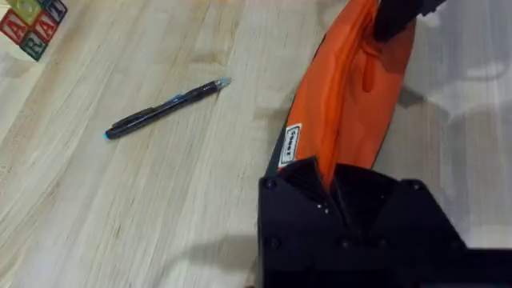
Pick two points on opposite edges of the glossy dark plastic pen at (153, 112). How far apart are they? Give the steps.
Real span ≈ 14.6 cm
Opposite edges: (104, 135), (229, 78)
Span in pixels = √((229 - 104)² + (135 - 78)²) = 137 px
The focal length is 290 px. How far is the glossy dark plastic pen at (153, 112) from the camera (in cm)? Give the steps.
Depth = focal length · real span / span in pixels = 290 · 14.6 / 137 = 30.9 cm
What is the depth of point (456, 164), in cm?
26.8
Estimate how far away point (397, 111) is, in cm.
29.5
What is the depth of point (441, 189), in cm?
26.1
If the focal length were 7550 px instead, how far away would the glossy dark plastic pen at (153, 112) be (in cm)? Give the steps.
Depth = focal length · real span / span in pixels = 7550 · 14.6 / 137 = 804.6 cm
